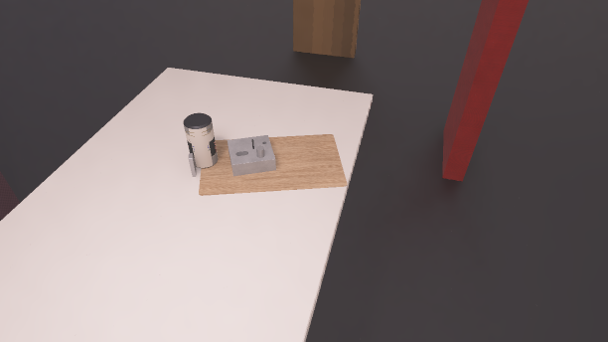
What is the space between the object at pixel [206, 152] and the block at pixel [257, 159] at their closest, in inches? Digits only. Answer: 1.2
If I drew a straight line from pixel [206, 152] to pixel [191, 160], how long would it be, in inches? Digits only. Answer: 1.7
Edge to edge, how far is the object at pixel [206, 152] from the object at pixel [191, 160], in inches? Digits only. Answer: 0.3
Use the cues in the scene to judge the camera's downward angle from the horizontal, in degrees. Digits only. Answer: 39
